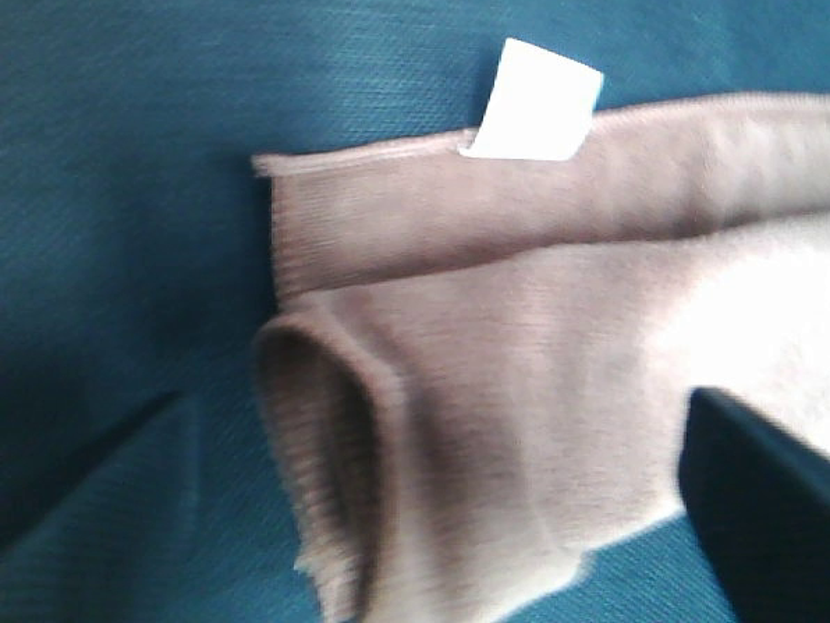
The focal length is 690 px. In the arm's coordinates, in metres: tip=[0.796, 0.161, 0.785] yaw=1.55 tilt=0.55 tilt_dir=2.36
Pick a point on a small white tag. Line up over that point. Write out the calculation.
Small white tag: pixel (532, 101)
Spot straight below the gripper: (357, 392)
Offset right in the picture ~ 0.049 m
Offset up in the picture ~ 0.078 m
Picture right, in the arm's axes = (cos(yaw), sin(yaw)) = (cos(1.55), sin(1.55)) = (0.021, 1.000)
Picture up, in the arm's axes = (-sin(yaw), cos(yaw)) = (-1.000, 0.021)
Move = offset right * picture right + offset up * picture up = 0.049 * (0.021, 1.000) + 0.078 * (-1.000, 0.021) = (-0.077, 0.051) m
Goal = tip + move = (0.796, 0.161) + (-0.077, 0.051) = (0.719, 0.212) m
Length of the move = sqrt((-0.077)**2 + 0.051**2) = 0.092 m
Lined up before moving (within 0.02 m)? 0.092 >= 0.02, so no
